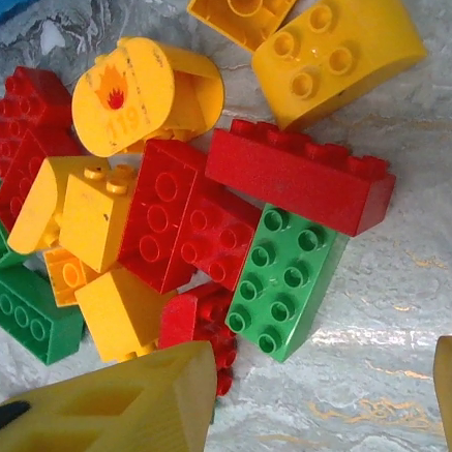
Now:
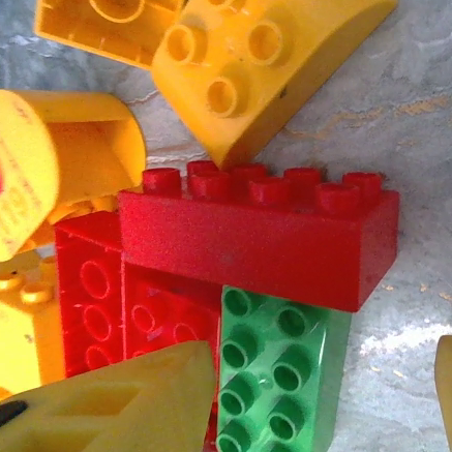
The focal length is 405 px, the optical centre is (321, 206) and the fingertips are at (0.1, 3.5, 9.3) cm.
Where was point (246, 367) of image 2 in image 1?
[266, 267]
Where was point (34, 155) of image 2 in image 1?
[156, 89]
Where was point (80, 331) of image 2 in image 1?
[141, 222]
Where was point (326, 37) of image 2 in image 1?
[378, 67]
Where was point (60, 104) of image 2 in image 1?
[180, 58]
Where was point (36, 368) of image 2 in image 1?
[104, 240]
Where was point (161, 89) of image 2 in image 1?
[254, 67]
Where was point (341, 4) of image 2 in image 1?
[394, 49]
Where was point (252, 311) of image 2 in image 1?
[281, 228]
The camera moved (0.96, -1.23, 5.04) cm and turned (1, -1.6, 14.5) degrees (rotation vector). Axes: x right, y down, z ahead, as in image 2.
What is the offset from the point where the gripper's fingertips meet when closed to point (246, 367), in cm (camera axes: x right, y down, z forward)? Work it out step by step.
Match in image 1: (266, 267)
Lens distortion: small
With the camera's turn undone = (266, 267) rotated by (-1, 1.6, -14.5) degrees = (295, 284)
Disparity in y = 284 − 367 = -83 px
Pixels from centre = 284 − 206 = 78 px
Depth = (focal length × move down − pixels from centre × move ahead) ÷ disparity = (405 × (-1.23) − 78 × 5.04) ÷ (-83) = (-498.15 − 393.12) ÷ (-83) = -891.27 ÷ (-83) = 10.7 cm
Right of the camera = (x − centre x) × depth ÷ focal length = (246 − 321) × 10.7 ÷ 405 = -2.0 cm
Down from the camera = (y − centre y) × depth ÷ focal length = (367 − 206) × 10.7 ÷ 405 = 4.3 cm
From the fingertips = (right, down, depth) − fingertips = (-2.0, 4.3, 10.7) − (0.1, 3.5, 9.3) = (-2.1, 0.8, 1.4) cm
Between the fingers? maybe
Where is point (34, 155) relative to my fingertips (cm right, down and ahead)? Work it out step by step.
Match in image 1: (156, 89)
Lens distortion: small
With the camera's turn undone = (156, 89) rotated by (-1, 1.6, -14.5) degrees = (147, 141)
Disparity in x = 147 − 34 = 113 px
Pixels from centre = 147 − 321 = -174 px
Depth = (focal length × move right − pixels from centre × move ahead) ÷ disparity = (405 × 0.96 − (-174) × 5.04) ÷ 113 = (388.8 − (-876.96)) ÷ 113 = 1265.76 ÷ 113 = 11.2 cm
Right of the camera = (x − centre x) × depth ÷ focal length = (34 − 321) × 11.2 ÷ 405 = -7.9 cm
Down from the camera = (y − centre y) × depth ÷ focal length = (155 − 206) × 11.2 ÷ 405 = -1.4 cm
From the fingertips = (right, down, depth) − fingertips = (-7.9, -1.4, 11.2) − (0.1, 3.5, 9.3) = (-8.0, -4.9, 1.9) cm
Between the fingers? no
